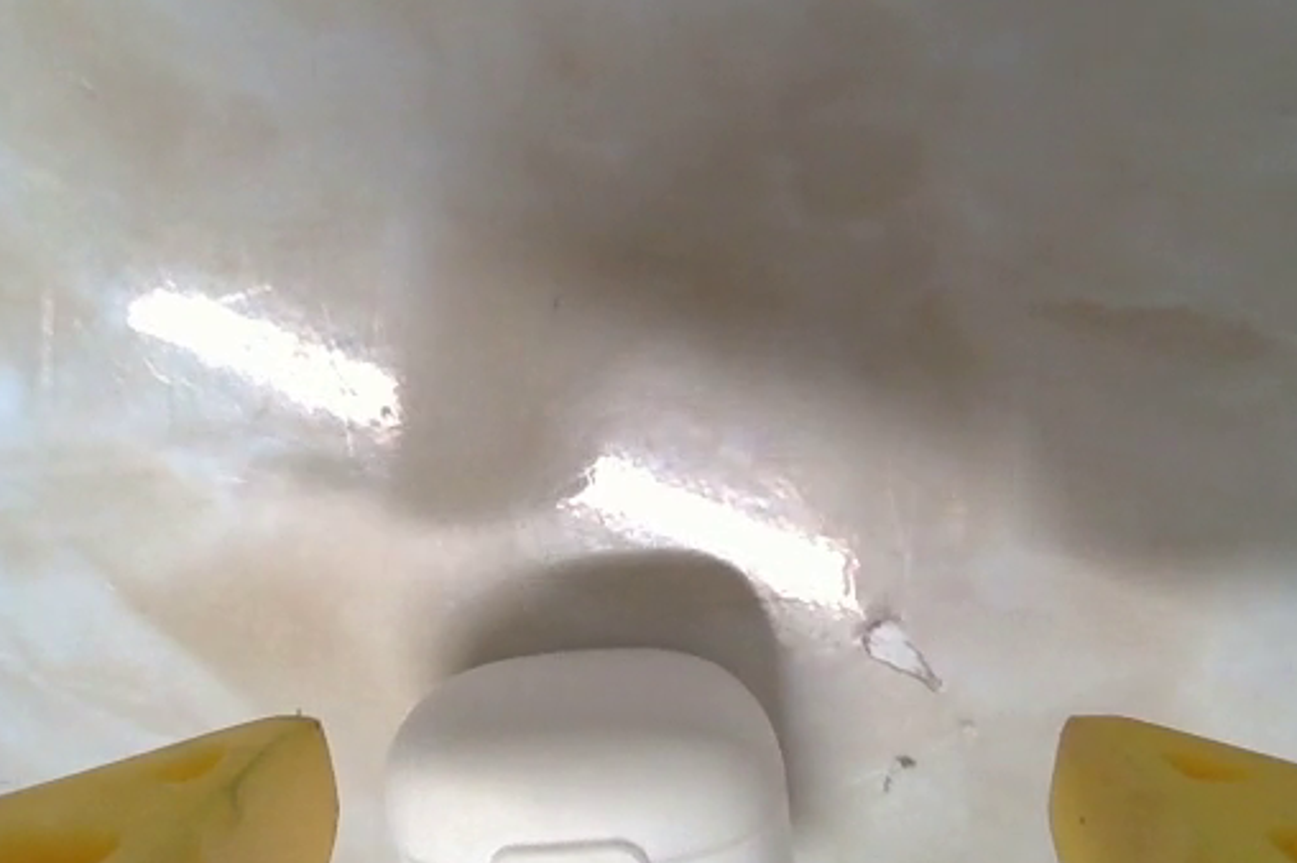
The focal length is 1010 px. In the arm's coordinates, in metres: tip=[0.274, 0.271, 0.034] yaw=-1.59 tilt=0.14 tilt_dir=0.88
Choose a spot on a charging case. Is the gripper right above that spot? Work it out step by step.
Charging case: at (591, 820)
Spot straight below the gripper: (713, 627)
Error right in the image ≈ -0.011 m
Error up in the image ≈ -0.012 m
Image right, in the arm's axes = (cos(yaw), sin(yaw)) = (cos(-1.59), sin(-1.59)) = (-0.019, -1.000)
Image up, in the arm's axes = (-sin(yaw), cos(yaw)) = (1.000, -0.019)
Move = error right * image right + error up * image up = -0.011 * (-0.019, -1.000) + (-0.012) * (1.000, -0.019) = (-0.012, 0.011) m
Target = tip + move = (0.274, 0.271) + (-0.012, 0.011) = (0.262, 0.282) m
Distance to move = sqrt((-0.012)^2 + 0.011^2) = 0.016 m
Lined up (within 0.02 m)? 0.016 < 0.02, so yes
